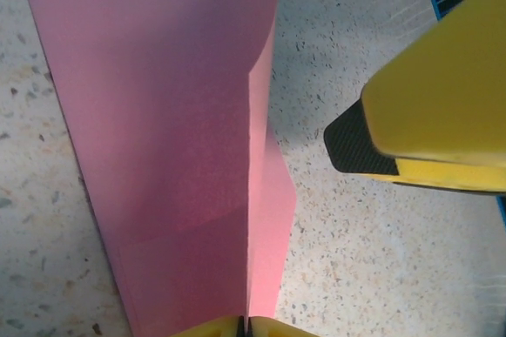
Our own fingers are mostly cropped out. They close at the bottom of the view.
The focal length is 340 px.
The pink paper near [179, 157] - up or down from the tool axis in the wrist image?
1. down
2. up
2
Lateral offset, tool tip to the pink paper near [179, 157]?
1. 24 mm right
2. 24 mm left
2
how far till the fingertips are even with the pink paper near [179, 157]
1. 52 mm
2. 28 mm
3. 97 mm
1
